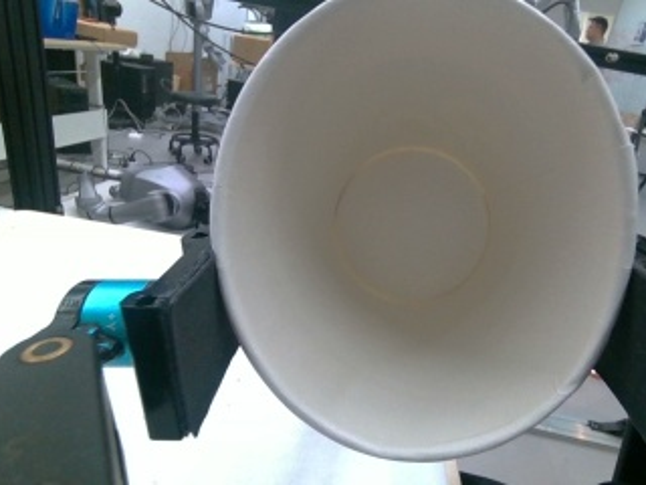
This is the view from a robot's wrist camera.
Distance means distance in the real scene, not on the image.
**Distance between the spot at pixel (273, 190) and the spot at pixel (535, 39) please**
~65 millimetres

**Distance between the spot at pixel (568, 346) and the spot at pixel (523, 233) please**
~35 millimetres

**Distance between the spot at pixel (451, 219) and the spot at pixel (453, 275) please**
~19 millimetres

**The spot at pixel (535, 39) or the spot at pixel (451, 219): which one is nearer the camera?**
the spot at pixel (535, 39)

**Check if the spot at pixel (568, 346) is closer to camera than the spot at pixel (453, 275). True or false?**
true

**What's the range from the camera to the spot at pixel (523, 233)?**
~111 millimetres

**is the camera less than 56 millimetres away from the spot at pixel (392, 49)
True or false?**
false

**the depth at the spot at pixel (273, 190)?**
~105 millimetres

